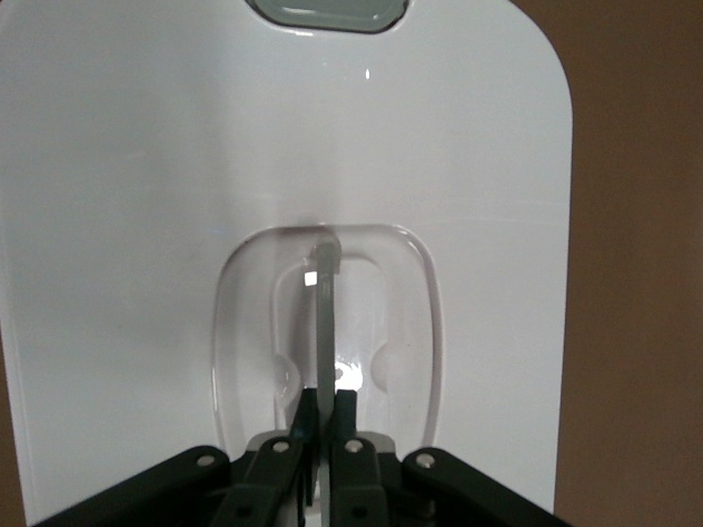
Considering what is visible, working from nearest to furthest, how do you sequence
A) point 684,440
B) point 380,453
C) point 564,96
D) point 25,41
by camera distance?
point 380,453 < point 25,41 < point 564,96 < point 684,440

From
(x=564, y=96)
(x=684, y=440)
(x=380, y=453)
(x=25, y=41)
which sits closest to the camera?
(x=380, y=453)

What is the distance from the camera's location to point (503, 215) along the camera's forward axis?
0.195 metres

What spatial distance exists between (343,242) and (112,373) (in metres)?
0.099

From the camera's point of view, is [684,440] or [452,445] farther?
[684,440]

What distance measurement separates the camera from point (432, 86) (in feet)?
0.588

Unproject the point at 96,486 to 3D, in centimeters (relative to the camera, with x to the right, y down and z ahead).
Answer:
(-9.8, 8.6, 16.4)

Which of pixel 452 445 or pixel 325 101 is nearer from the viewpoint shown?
pixel 325 101

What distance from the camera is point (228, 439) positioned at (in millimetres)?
171

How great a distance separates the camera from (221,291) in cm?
16.4

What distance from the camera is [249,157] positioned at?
0.533 feet

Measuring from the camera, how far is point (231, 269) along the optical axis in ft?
0.539

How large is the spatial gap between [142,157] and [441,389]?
6.10 inches

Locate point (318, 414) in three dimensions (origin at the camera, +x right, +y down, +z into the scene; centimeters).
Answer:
(-1.1, 5.2, 14.9)

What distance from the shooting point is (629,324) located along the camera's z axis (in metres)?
0.418

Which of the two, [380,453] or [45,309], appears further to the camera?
[45,309]

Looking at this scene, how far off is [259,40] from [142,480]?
0.484ft

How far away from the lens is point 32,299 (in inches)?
6.00

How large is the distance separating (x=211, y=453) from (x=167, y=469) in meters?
0.011

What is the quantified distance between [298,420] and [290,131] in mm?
105

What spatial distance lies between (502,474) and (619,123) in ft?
1.119

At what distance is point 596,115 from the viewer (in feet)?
1.266

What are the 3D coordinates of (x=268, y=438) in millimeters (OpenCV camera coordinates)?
(-24, 51, 125)
